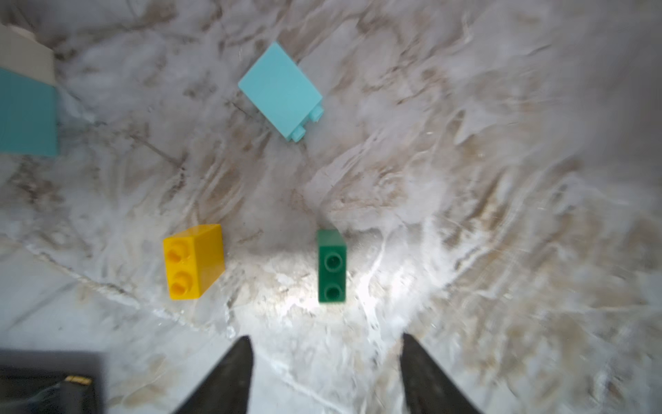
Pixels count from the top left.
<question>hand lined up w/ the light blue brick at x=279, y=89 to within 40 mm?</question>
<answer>no</answer>
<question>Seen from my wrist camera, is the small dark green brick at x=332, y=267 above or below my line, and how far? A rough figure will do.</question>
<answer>up 8 mm</answer>
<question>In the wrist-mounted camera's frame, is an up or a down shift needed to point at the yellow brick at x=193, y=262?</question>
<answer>up</answer>
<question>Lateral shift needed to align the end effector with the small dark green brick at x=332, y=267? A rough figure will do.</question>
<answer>right 3 mm</answer>
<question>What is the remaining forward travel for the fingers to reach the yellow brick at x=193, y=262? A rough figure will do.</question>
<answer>about 39 mm</answer>
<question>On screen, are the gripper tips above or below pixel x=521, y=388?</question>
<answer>above</answer>
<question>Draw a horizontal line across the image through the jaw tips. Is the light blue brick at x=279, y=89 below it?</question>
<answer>no</answer>
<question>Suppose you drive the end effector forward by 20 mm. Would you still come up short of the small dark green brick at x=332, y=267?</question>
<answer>yes</answer>
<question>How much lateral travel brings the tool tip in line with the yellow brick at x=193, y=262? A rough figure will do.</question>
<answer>left 72 mm</answer>
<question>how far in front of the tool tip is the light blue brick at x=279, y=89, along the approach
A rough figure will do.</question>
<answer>about 93 mm</answer>
